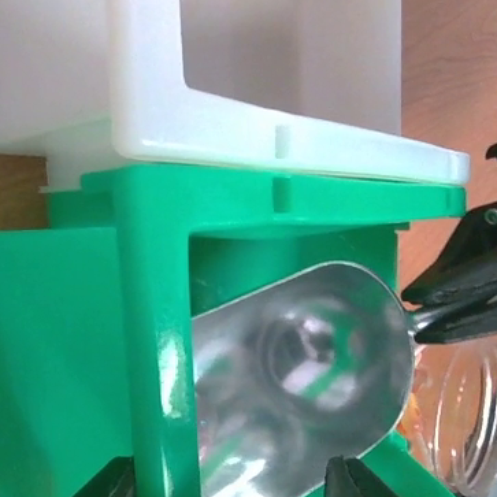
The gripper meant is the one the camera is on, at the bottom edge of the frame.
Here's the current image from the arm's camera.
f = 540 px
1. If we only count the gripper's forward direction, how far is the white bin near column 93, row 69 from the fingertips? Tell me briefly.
About 2.6 centimeters, forward only.
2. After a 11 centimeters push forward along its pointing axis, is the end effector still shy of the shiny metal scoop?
no
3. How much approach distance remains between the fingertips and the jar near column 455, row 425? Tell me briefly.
14.6 centimeters or so.
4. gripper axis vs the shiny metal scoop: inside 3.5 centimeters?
yes
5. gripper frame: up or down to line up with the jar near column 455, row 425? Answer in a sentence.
The gripper should go down.
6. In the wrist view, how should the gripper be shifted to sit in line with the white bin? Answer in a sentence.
Correction is 2.5 centimeters left and 6.9 centimeters up.
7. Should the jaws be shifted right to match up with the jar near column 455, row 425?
yes
